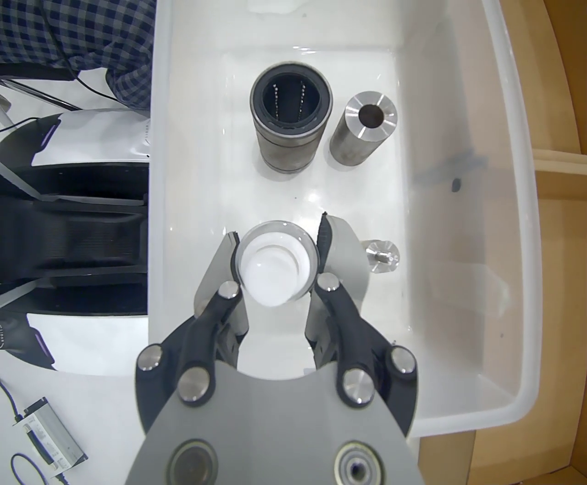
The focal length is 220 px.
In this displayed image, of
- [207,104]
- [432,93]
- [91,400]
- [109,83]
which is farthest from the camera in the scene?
[91,400]

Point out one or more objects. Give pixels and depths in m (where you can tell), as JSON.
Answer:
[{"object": "small metal stud", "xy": [381, 256], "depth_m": 0.150}, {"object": "clear bin", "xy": [518, 229]}, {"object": "dark bearing", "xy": [290, 123], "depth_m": 0.130}, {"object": "steel sleeve", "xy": [362, 129], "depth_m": 0.149}]

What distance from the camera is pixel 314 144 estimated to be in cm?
15.4

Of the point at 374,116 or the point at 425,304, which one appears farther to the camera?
the point at 425,304

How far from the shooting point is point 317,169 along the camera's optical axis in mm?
201

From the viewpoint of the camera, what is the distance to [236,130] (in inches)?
7.95

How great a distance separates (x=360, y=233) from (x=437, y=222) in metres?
0.06

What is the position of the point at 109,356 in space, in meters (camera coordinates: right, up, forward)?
(-0.356, -0.246, 0.422)

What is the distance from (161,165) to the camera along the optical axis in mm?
100

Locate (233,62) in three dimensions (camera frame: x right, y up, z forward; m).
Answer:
(-0.051, 0.166, 0.205)

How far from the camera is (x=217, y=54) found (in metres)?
0.20

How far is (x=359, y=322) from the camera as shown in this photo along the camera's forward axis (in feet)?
0.24

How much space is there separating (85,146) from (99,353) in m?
0.43

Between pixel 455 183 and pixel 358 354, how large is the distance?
0.473ft

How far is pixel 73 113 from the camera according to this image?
450 mm

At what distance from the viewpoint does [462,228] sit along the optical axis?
14.1 cm

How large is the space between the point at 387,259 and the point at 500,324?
2.79 inches
